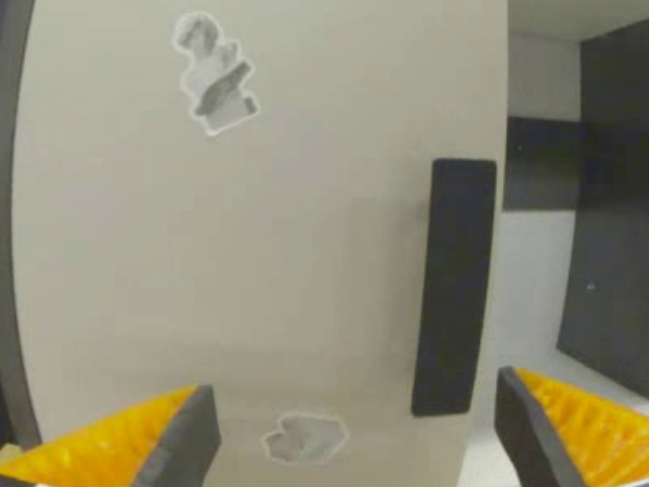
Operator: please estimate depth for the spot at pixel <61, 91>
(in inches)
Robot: 8.9
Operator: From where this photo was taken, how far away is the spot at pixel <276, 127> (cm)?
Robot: 24.4
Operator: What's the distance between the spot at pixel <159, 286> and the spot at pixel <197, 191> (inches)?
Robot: 2.3
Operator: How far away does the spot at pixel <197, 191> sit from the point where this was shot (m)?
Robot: 0.247
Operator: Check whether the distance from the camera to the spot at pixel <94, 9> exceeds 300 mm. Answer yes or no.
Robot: No
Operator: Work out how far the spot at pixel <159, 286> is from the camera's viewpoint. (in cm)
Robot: 25.6
